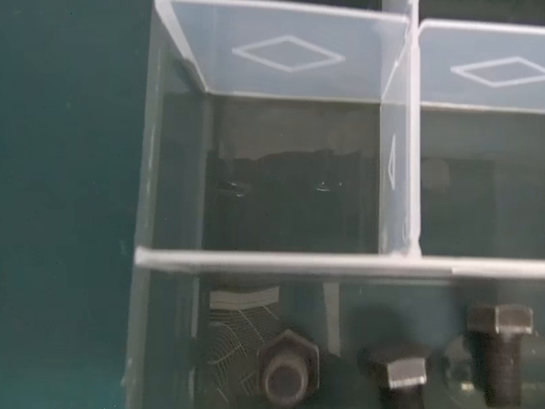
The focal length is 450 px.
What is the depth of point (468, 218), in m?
0.176
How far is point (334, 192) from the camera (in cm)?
17.5
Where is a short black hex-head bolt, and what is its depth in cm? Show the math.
Position in the image: (504, 321)
Edges: (500, 304), (500, 408)
Size in pixels = 408 - 304 = 104 px
Real size ≈ 3.3 cm
Depth = focal length × real size / size in pixels = 450 × 3.3 / 104 = 14.3 cm
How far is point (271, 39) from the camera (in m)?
0.138
